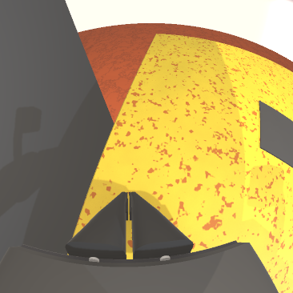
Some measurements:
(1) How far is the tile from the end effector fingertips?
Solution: 8.4 inches
